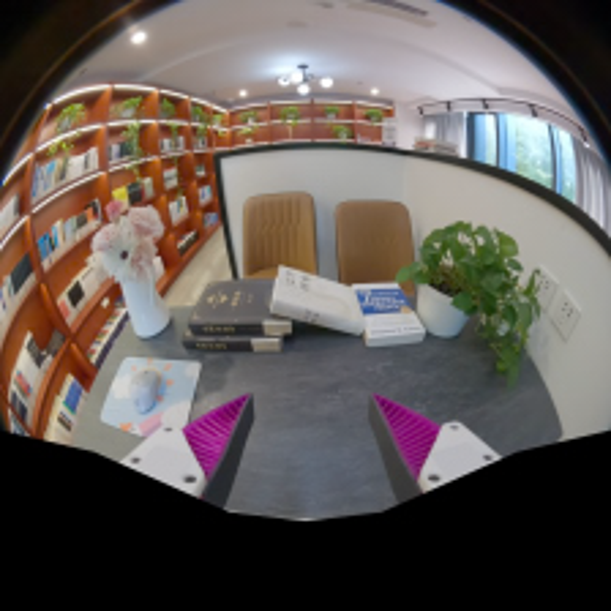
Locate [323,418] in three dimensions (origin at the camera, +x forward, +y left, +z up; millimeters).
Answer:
(378, -30, -196)

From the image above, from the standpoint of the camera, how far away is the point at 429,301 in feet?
1.593

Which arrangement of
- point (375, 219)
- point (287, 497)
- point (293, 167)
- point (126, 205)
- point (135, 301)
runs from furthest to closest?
point (126, 205), point (293, 167), point (375, 219), point (135, 301), point (287, 497)

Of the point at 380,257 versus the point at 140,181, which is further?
the point at 140,181

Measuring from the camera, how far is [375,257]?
3.585 ft

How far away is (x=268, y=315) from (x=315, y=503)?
0.379 m

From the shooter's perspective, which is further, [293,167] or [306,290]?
[293,167]

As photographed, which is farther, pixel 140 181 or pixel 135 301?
pixel 140 181

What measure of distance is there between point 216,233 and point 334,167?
2.913 m

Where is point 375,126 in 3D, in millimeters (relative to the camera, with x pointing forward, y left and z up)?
(3415, -1301, 3357)

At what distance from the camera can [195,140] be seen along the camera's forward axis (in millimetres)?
2452

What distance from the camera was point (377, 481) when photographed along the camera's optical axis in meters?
0.276

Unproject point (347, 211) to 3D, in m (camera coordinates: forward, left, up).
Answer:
(1.016, -0.189, 0.423)

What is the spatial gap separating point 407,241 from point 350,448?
1.045m

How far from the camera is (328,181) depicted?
4.150ft

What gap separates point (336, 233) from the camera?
105.4cm

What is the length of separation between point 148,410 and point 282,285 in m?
0.403

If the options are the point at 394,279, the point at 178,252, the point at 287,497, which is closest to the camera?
the point at 287,497

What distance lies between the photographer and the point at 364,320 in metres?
0.530

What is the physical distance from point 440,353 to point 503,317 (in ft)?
0.599

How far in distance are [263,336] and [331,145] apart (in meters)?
1.187

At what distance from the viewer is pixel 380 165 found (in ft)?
3.911

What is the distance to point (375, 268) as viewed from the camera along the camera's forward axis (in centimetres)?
110.8
